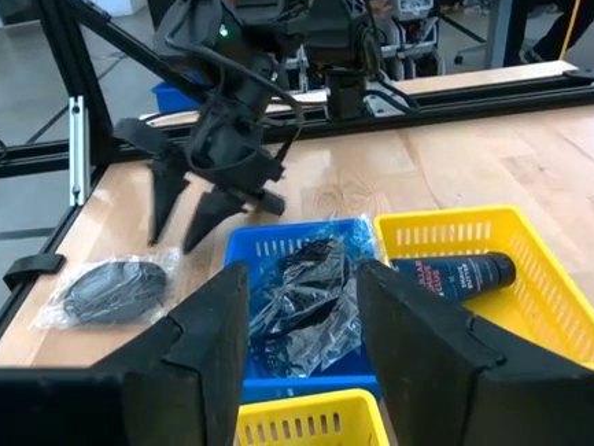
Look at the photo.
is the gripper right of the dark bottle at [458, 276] No.
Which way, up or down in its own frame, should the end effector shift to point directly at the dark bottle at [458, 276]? down
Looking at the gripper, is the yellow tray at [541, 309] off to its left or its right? right
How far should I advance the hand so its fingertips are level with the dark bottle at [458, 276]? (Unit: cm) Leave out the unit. 19.0
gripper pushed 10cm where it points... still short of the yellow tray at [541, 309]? Yes.
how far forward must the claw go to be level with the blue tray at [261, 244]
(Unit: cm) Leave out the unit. 24.5
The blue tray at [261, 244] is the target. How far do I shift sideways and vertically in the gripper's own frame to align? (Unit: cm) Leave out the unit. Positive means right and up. (-0.9, -11.3)
